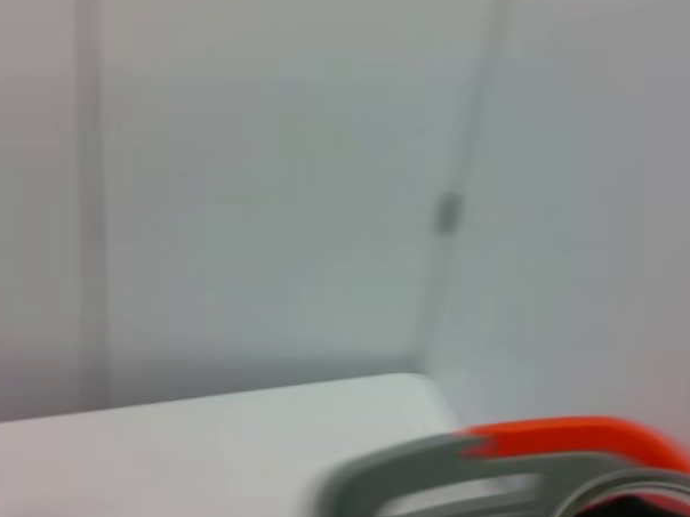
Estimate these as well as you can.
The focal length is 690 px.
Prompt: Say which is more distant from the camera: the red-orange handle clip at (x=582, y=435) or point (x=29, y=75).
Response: Comparing how far the red-orange handle clip at (x=582, y=435) and point (x=29, y=75) are from the camera, the farther is point (x=29, y=75).

